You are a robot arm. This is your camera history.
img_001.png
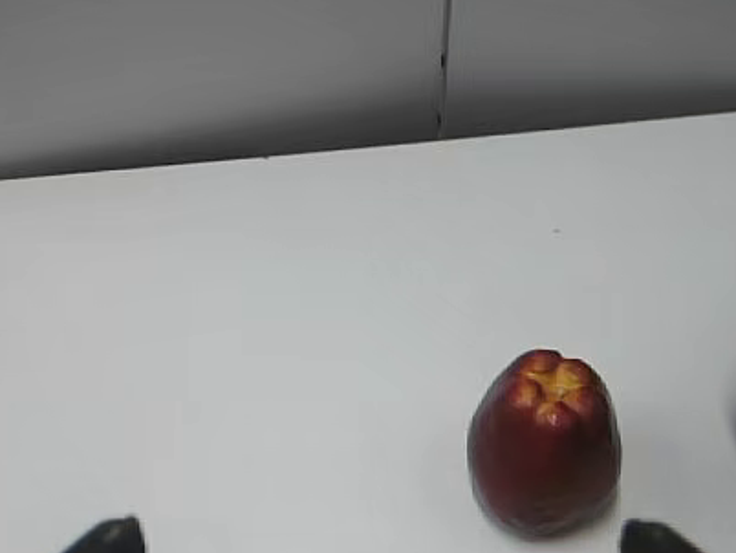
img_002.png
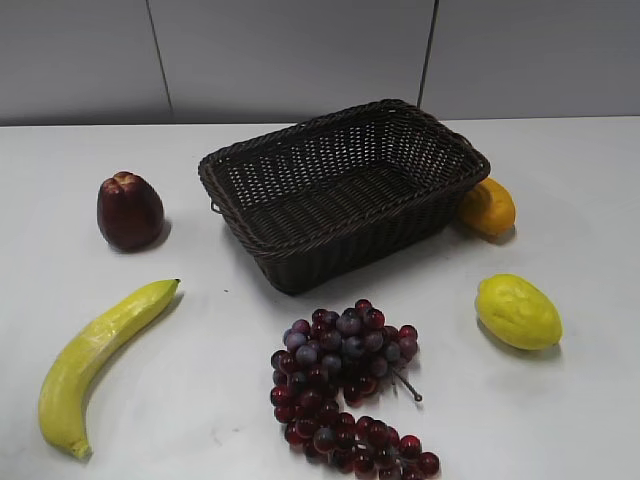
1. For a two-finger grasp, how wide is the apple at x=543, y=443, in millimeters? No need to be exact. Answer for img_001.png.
68 mm
